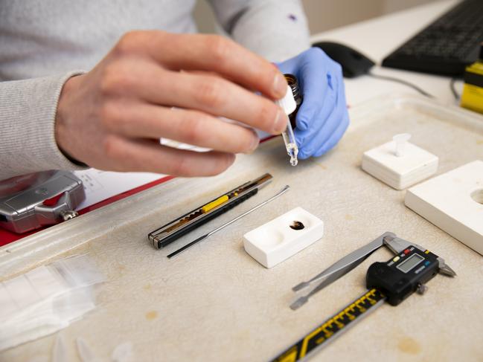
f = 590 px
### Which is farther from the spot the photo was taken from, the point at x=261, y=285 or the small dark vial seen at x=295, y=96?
The small dark vial seen at x=295, y=96

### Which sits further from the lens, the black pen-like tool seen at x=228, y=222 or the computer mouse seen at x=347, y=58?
The computer mouse

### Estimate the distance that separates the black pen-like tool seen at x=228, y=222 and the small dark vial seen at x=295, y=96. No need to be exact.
12 centimetres

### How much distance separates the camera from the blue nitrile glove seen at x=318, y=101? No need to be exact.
52 centimetres

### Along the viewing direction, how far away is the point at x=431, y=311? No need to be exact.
39 centimetres

